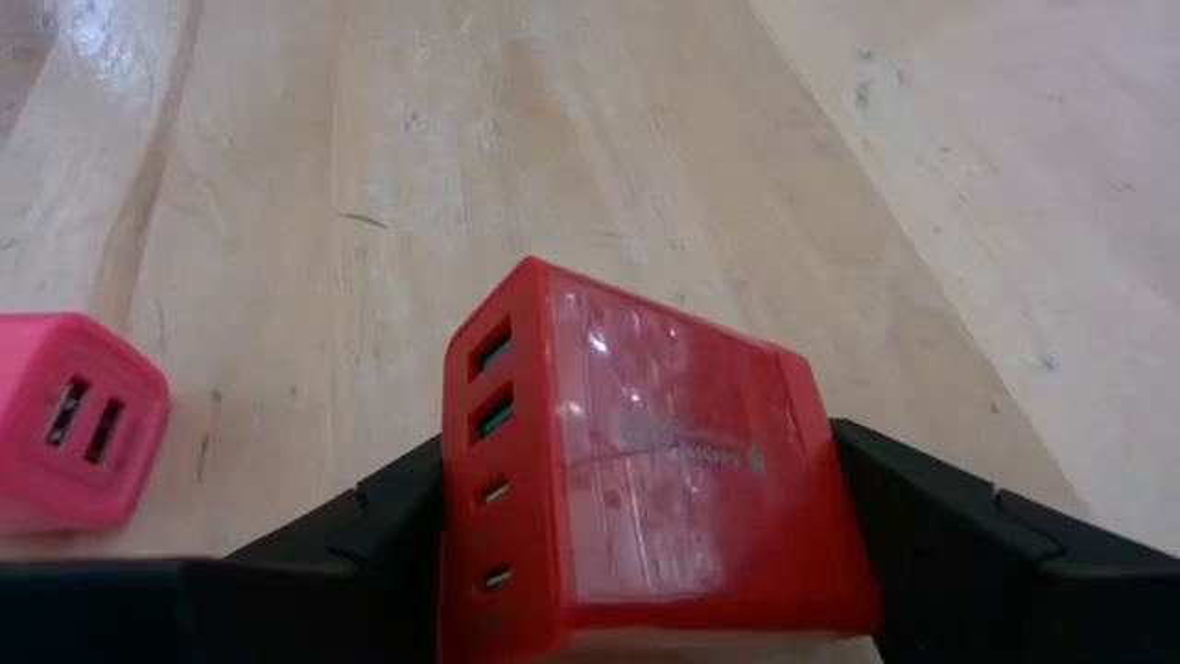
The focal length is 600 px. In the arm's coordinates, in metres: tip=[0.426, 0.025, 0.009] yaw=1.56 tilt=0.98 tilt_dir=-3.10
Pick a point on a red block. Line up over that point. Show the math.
Red block: pixel (646, 463)
Spot straight below the gripper: (650, 438)
Error right in the picture: about -0.002 m
Error up in the picture: about -0.019 m
Picture right, in the arm's axes = (cos(yaw), sin(yaw)) = (cos(1.56), sin(1.56)) = (0.011, 1.000)
Picture up, in the arm's axes = (-sin(yaw), cos(yaw)) = (-1.000, 0.011)
Move = error right * picture right + error up * picture up = -0.002 * (0.011, 1.000) + (-0.019) * (-1.000, 0.011) = (0.019, -0.002) m
New position = tip + move = (0.426, 0.025) + (0.019, -0.002) = (0.445, 0.023) m
Length of the move = sqrt(0.019^2 + (-0.002)^2) = 0.019 m
Lined up before the move (within 0.02 m)? 0.019 < 0.02, so yes
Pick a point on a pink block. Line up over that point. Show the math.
Pink block: pixel (65, 434)
Spot straight below the gripper: (650, 438)
Error right in the picture: about -0.096 m
Error up in the picture: about -0.006 m
Picture right, in the arm's axes = (cos(yaw), sin(yaw)) = (cos(1.56), sin(1.56)) = (0.011, 1.000)
Picture up, in the arm's axes = (-sin(yaw), cos(yaw)) = (-1.000, 0.011)
Move = error right * picture right + error up * picture up = -0.096 * (0.011, 1.000) + (-0.006) * (-1.000, 0.011) = (0.005, -0.096) m
New position = tip + move = (0.426, 0.025) + (0.005, -0.096) = (0.431, -0.071) m
Length of the move = sqrt(0.005^2 + (-0.096)^2) = 0.096 m
Lined up before the move (within 0.02 m)? 0.096 >= 0.02, so no
